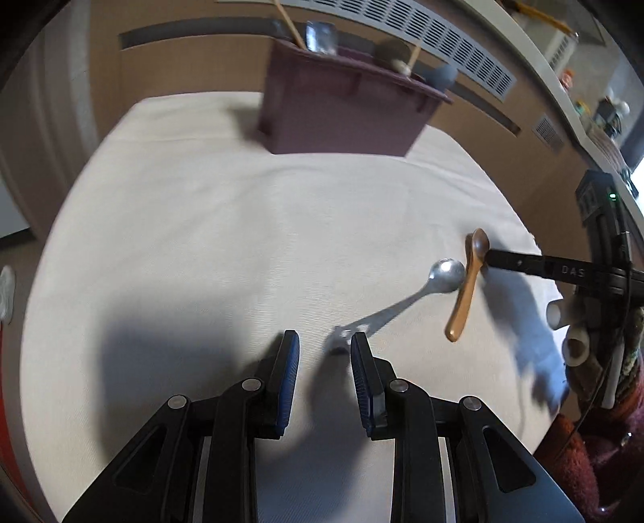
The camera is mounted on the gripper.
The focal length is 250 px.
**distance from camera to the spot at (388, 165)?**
25.1 centimeters

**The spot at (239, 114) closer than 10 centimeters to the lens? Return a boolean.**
False

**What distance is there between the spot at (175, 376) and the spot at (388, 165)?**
27.0 centimeters

